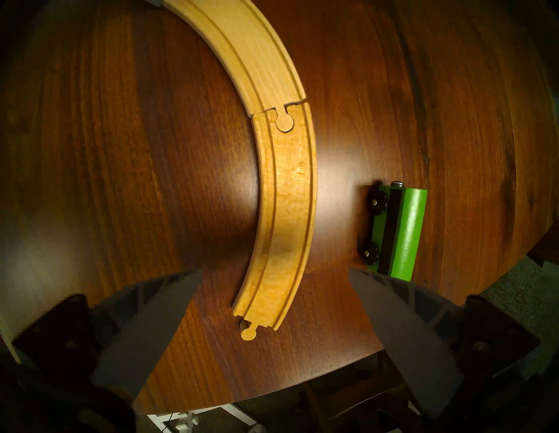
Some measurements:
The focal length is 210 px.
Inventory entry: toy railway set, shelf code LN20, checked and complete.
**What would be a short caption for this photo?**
Toy train car beside curved track

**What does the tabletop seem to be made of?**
The tabletop seems to be made of dark, reddish-brown wood.

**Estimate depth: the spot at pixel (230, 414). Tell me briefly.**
It's about 111.6cm away.

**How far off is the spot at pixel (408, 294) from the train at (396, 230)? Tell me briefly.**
It's about 8.4cm.

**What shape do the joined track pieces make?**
A curved arc

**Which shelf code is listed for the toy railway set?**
The shelf code listed is LN20.

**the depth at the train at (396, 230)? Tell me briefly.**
14.6cm or so.

